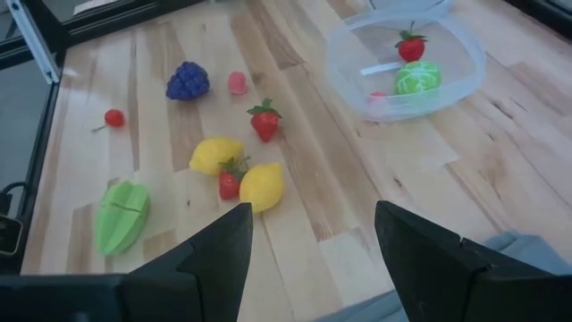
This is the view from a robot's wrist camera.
Question: Relative to the gripper's fingertips, which is closer, the small red strawberry at column 264, row 120 or the red toy strawberry at column 409, row 46?
Answer: the small red strawberry

Question: Is your hand currently to the left of the small pink fruit at column 237, row 79? (Y/N)
Answer: N

Question: Which vertical image direction should the gripper follow to keep its distance from the small pink fruit at column 237, row 79?
Answer: down

